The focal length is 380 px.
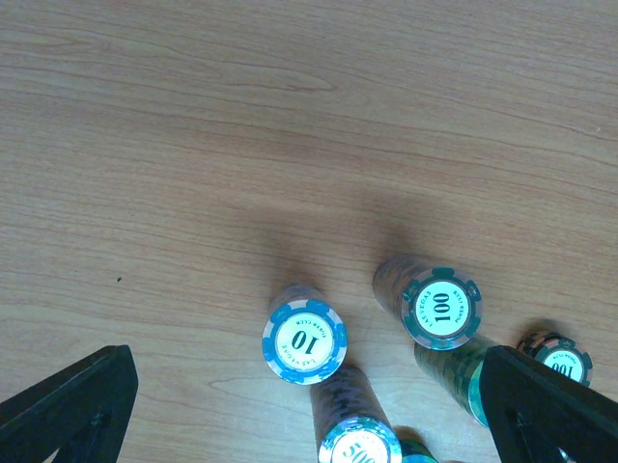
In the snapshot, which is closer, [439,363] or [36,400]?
[36,400]

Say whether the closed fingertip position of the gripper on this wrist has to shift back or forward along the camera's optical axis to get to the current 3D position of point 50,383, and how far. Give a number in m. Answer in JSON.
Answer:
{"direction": "back", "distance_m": 0.025}

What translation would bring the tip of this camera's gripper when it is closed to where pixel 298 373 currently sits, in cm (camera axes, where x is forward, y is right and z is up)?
(7.9, -0.4, -3.1)

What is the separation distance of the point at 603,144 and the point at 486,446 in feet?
0.712

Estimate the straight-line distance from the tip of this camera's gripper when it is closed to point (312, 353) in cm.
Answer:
8.2

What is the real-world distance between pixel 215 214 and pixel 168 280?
0.051 metres

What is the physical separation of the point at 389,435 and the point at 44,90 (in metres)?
0.282

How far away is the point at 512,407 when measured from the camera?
8.1 centimetres

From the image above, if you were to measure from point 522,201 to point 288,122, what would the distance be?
16.4 centimetres

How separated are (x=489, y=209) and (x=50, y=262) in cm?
28.4

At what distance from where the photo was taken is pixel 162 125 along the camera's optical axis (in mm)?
239

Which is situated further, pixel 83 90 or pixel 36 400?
pixel 83 90

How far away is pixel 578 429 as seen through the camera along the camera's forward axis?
0.205ft

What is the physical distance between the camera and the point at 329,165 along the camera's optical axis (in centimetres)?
24.4

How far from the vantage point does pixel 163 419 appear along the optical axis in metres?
0.238

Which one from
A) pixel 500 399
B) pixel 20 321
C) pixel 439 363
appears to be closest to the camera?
pixel 500 399

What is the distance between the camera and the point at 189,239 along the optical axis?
0.240 metres

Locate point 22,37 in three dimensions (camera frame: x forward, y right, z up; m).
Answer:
(0.236, -0.178, 0.124)

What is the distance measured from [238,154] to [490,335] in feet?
0.664

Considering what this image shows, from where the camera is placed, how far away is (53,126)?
0.774 feet

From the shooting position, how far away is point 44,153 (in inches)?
9.28

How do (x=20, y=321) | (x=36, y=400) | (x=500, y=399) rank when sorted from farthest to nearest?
(x=20, y=321)
(x=500, y=399)
(x=36, y=400)

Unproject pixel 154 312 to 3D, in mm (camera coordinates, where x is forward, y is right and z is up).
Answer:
(238, -95, -50)

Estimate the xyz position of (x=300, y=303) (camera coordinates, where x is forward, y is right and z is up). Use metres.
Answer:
(0.175, -0.002, -0.032)

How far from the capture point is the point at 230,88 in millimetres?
241

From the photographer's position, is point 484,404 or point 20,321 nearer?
point 484,404

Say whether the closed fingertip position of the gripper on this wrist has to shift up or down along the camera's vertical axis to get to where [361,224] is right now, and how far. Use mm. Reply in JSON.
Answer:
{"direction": "up", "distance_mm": 40}
